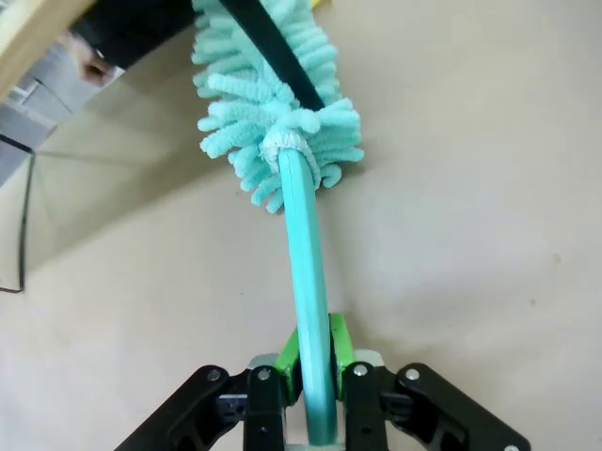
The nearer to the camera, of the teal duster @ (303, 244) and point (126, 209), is the teal duster @ (303, 244).
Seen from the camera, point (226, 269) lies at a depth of 213 millimetres.
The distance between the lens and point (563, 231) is 145 millimetres.
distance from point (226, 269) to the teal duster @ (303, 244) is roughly 102 millimetres
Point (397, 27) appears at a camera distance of 206 millimetres.
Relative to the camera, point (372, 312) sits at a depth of 176 millimetres.
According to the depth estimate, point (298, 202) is 130 millimetres from the camera.
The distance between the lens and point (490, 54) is 178 millimetres.
